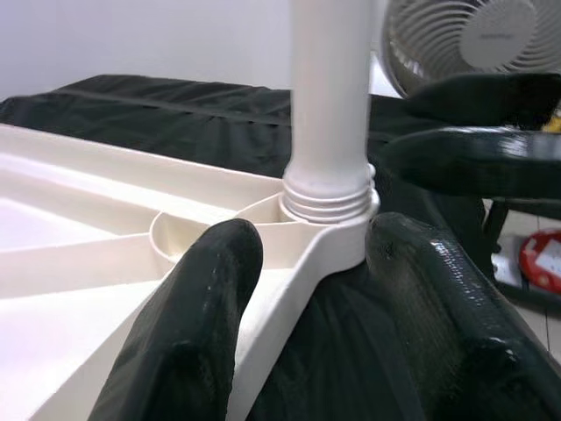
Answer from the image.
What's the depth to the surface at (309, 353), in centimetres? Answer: The depth is 16.7 centimetres.
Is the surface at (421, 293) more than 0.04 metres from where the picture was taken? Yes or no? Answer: Yes.
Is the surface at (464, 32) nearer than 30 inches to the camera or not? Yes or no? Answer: Yes.
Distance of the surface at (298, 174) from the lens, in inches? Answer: The depth is 7.8 inches.
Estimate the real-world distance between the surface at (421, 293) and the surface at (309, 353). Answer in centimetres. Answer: It's about 11.2 centimetres.
